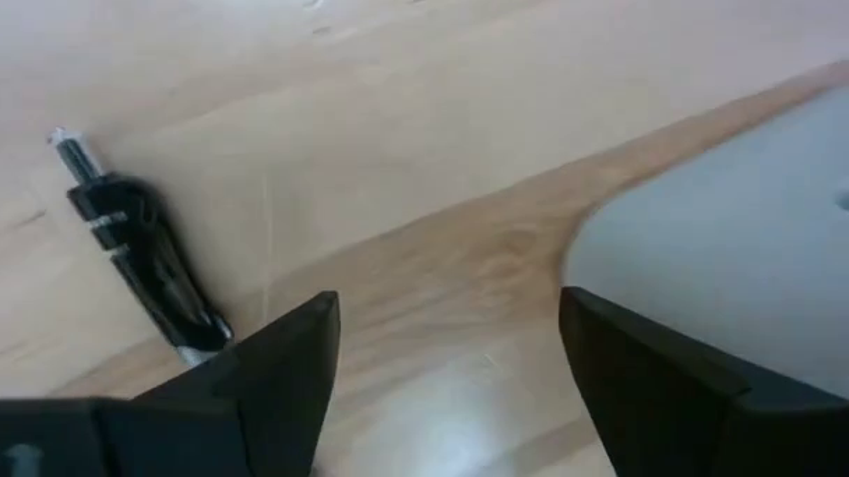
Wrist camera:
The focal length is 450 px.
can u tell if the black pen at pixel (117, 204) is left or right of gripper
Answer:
Left.
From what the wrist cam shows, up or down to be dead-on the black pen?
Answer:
Up.
